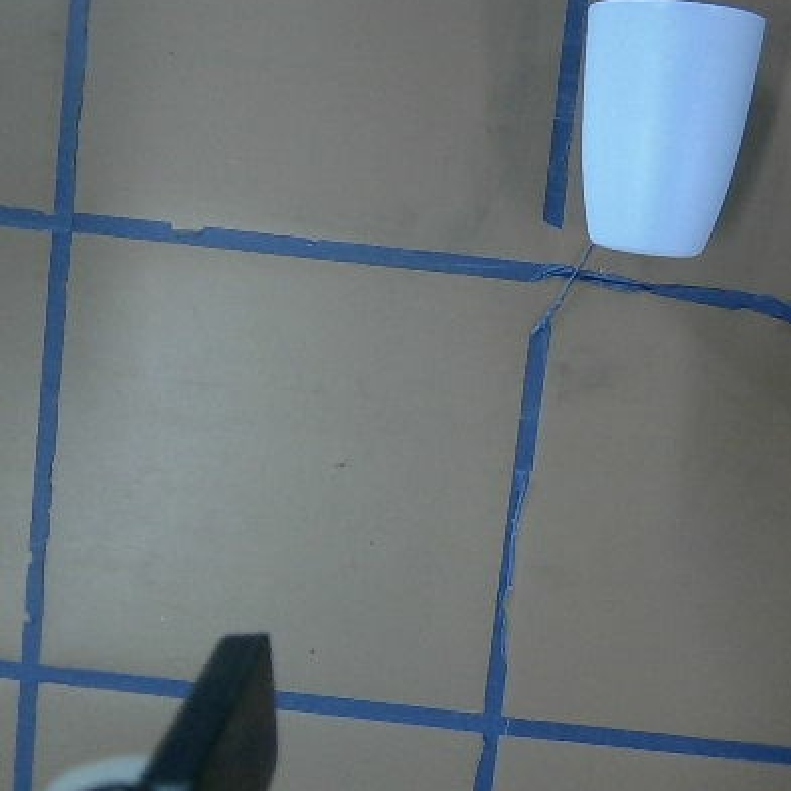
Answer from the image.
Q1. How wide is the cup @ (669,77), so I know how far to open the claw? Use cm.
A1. 7.0 centimeters

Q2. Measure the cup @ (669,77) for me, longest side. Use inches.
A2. 4.2 inches

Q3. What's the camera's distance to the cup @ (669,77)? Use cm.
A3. 39.0 centimeters

